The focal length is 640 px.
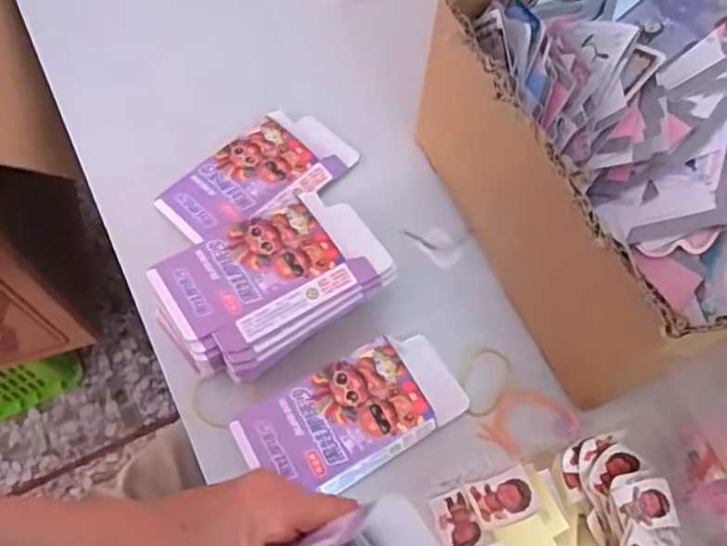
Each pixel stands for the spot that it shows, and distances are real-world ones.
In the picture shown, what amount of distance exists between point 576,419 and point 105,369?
929mm

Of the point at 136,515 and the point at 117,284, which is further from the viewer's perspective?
the point at 117,284

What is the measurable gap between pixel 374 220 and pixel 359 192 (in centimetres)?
2.7

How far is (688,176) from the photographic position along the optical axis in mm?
417

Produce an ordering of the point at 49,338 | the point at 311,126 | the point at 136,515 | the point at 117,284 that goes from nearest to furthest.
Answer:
1. the point at 136,515
2. the point at 311,126
3. the point at 49,338
4. the point at 117,284

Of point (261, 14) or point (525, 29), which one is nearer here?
point (525, 29)

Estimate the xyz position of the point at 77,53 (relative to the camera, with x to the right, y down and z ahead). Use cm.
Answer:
(-30.5, -23.4, 68.7)

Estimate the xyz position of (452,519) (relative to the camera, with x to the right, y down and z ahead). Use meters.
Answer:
(0.056, 0.154, 0.403)

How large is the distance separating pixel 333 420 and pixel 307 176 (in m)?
0.201

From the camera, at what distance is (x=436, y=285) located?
48.7cm

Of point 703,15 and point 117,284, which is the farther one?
point 117,284

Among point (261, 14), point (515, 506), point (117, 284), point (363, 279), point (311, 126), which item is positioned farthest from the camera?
point (117, 284)

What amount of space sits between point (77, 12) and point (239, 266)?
41.4 cm

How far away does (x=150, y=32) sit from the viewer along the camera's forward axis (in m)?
0.678

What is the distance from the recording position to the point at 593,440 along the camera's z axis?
1.322 feet

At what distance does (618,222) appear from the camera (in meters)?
0.422

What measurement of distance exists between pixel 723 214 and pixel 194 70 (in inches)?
20.58

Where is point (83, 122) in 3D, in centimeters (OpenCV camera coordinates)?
(-30.4, -16.4, 70.0)

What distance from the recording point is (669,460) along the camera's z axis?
42.1 cm

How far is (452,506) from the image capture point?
16.01 inches

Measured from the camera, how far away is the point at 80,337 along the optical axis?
94.1 cm

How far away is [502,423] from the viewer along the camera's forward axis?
445mm

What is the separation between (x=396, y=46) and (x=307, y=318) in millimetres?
359
